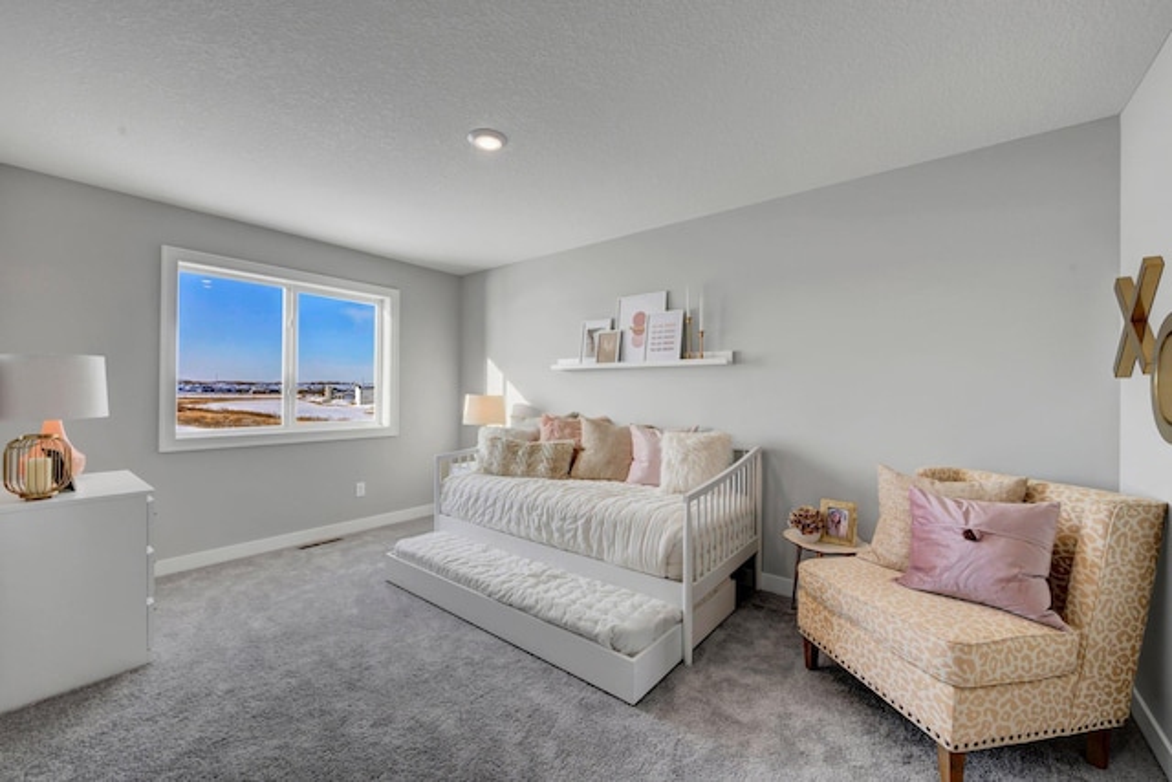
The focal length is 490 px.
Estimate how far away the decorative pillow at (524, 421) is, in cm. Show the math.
Edges: (531, 404), (531, 438)
Actual size ≈ 30.7 cm
Size in pixels = 438 - 404 = 34 px
Depth = focal length · actual size / size in pixels = 490 · 30.7 / 34 = 442.4 cm
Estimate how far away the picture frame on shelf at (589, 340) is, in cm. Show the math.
Edges: (588, 319), (583, 363)
Actual size ≈ 36.2 cm
Size in pixels = √((588 - 583)² + (363 - 319)²) = 44 px
Depth = focal length · actual size / size in pixels = 490 · 36.2 / 44 = 403.1 cm
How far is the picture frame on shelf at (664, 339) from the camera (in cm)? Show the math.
Edges: (664, 310), (664, 362)
Actual size ≈ 37.1 cm
Size in pixels = 362 - 310 = 52 px
Depth = focal length · actual size / size in pixels = 490 · 37.1 / 52 = 349.6 cm
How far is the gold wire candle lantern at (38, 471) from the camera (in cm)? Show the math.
Edges: (3, 467), (72, 467)
Actual size ≈ 28.7 cm
Size in pixels = 72 - 3 = 69 px
Depth = focal length · actual size / size in pixels = 490 · 28.7 / 69 = 203.8 cm
